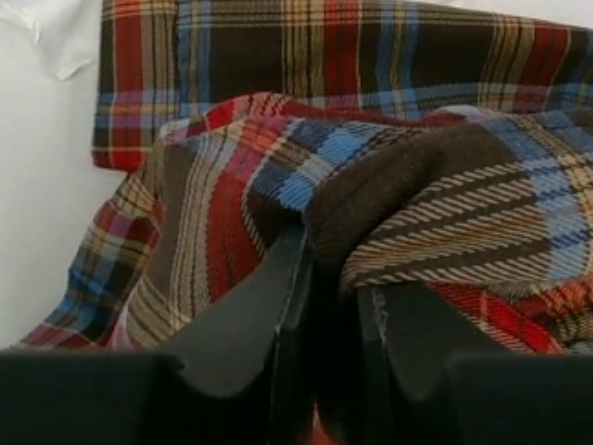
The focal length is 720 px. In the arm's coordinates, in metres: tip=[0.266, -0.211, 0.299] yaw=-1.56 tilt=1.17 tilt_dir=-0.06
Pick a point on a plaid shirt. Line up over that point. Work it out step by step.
Plaid shirt: pixel (515, 163)
Going straight down, the gripper lands at: (336, 234)
Gap right in the image ≈ 0.026 m
Gap up in the image ≈ 0.008 m
Image right, in the arm's axes = (cos(yaw), sin(yaw)) = (cos(-1.56), sin(-1.56)) = (0.011, -1.000)
Image up, in the arm's axes = (-sin(yaw), cos(yaw)) = (1.000, 0.011)
Move = gap right × image right + gap up × image up = 0.026 × (0.011, -1.000) + 0.008 × (1.000, 0.011) = (0.008, -0.026) m
New position = tip + move = (0.266, -0.211) + (0.008, -0.026) = (0.274, -0.237) m
Length of the move = √(0.008² + (-0.026)²) = 0.027 m
Already lined up (within 0.02 m)? 0.027 ≥ 0.02, so no
